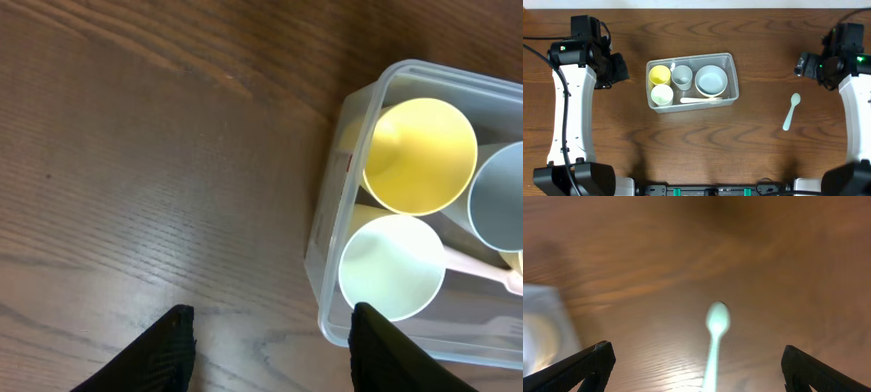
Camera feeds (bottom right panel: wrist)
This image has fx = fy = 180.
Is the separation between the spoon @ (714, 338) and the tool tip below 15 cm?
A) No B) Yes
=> A
